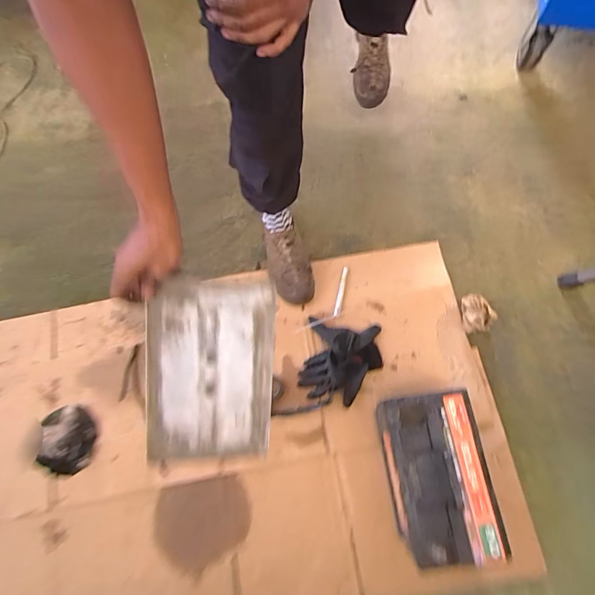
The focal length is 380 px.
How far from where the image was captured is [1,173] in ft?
4.058

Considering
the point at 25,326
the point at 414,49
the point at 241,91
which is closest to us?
the point at 241,91

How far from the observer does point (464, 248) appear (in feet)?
3.491

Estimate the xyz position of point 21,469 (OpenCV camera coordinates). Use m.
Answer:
(-0.657, 0.408, 0.906)

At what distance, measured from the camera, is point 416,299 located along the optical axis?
100.3 centimetres

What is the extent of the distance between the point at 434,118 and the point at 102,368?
48.13 inches

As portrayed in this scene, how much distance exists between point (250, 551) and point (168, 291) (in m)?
0.656

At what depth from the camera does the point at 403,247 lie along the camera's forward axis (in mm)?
1063

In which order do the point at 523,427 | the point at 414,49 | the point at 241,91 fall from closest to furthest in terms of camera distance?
the point at 241,91 → the point at 523,427 → the point at 414,49

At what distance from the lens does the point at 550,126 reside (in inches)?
46.49

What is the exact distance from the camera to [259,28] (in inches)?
18.05

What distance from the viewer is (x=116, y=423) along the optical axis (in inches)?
36.55

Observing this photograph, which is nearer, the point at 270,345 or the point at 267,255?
the point at 270,345

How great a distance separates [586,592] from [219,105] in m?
1.578

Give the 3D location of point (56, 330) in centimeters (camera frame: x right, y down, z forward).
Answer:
(-64.6, 8.8, 101.8)

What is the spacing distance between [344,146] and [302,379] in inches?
28.27

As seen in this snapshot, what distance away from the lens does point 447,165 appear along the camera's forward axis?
1.132 meters

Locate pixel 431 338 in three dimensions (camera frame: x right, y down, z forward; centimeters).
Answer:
(34.1, 10.4, 96.6)

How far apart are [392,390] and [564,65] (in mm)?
1207

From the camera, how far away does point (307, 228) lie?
1086 millimetres

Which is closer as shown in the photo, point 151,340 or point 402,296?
point 151,340

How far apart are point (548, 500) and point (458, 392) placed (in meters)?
0.354

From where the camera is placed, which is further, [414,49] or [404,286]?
[414,49]
